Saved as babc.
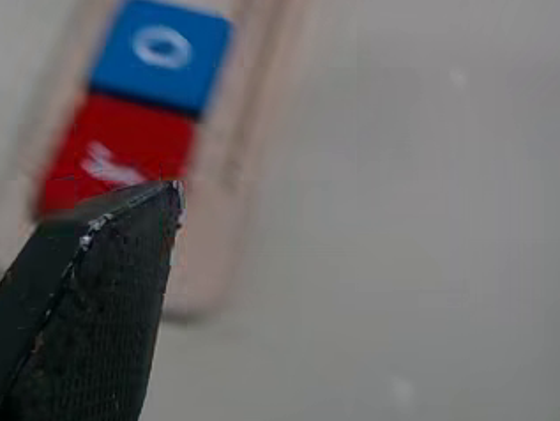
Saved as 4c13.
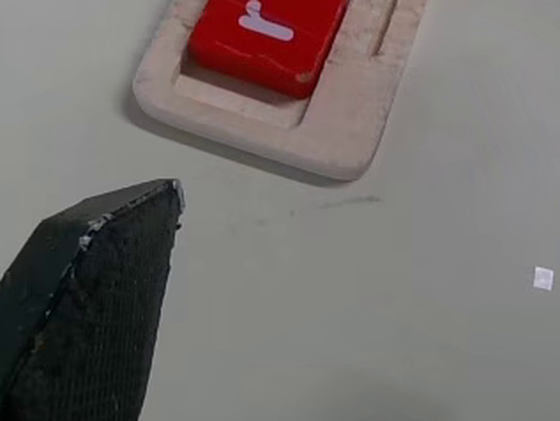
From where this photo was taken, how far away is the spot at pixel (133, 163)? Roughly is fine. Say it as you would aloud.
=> sixteen centimetres
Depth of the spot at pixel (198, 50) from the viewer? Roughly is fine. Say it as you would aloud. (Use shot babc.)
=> nineteen centimetres
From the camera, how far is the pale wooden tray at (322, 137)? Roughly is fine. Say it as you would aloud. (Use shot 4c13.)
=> sixteen centimetres
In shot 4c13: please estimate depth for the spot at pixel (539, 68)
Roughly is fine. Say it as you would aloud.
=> seventeen centimetres
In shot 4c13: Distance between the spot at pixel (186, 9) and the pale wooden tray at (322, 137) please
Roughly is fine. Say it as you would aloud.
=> five centimetres
